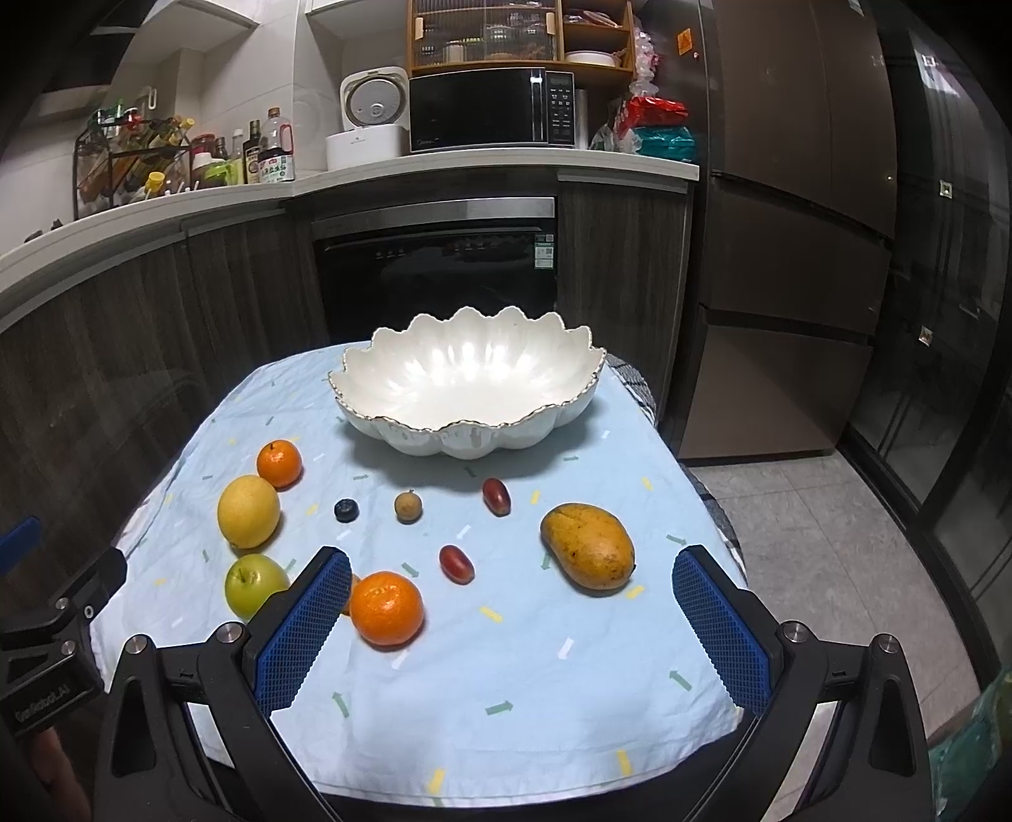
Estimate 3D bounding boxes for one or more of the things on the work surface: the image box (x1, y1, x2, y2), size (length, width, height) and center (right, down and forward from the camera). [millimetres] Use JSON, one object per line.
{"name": "yellow mango", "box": [540, 503, 635, 591], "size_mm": [65, 40, 33], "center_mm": [52, 90, 236]}

